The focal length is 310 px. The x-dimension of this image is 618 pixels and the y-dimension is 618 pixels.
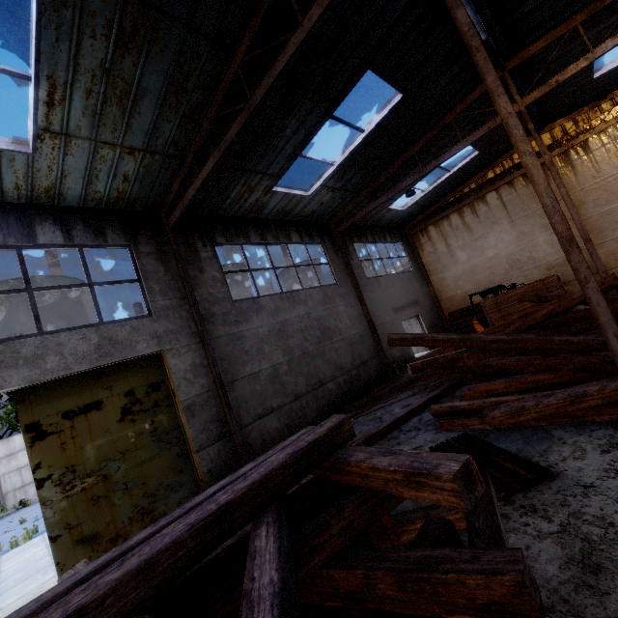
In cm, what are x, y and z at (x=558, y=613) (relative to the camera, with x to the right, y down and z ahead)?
(203, 248, 251)

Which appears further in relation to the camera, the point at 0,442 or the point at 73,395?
the point at 0,442

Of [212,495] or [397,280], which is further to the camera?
[397,280]

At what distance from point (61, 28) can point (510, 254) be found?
763 inches

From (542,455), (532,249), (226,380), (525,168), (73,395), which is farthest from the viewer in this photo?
(532,249)

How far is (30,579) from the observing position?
7.07 m

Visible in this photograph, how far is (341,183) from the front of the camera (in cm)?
1205

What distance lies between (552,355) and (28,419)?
1039 centimetres

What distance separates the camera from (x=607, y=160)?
14000 mm

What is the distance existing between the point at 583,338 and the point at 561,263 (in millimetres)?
13091

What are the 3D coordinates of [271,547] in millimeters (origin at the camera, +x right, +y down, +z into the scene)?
(-226, 1447, 1878)

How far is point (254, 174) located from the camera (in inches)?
369

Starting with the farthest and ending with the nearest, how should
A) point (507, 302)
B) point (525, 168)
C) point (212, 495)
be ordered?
point (507, 302), point (525, 168), point (212, 495)

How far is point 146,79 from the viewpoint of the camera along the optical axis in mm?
5672

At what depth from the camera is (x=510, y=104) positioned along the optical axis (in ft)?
10.5

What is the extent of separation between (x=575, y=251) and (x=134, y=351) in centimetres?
830

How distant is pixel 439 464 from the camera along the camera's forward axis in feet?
6.65

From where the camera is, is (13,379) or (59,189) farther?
(59,189)

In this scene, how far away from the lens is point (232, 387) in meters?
8.84

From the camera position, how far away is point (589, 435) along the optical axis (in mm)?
4660

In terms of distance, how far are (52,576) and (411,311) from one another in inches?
662

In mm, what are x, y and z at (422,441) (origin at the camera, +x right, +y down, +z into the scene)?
(2398, 2806, 6531)

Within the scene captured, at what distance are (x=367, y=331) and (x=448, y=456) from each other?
12147 millimetres
